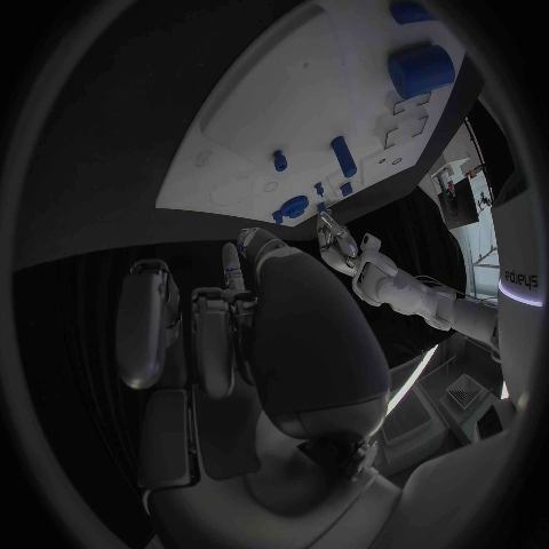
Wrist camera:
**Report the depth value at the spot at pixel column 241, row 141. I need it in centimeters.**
11.3 cm

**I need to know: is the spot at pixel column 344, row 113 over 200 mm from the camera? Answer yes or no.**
No

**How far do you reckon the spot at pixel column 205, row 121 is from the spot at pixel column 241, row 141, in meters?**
0.035 m

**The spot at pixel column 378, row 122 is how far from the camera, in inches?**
5.2 in

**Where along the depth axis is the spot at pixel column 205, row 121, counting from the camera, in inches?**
3.5 in

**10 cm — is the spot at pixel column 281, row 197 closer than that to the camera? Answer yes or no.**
No

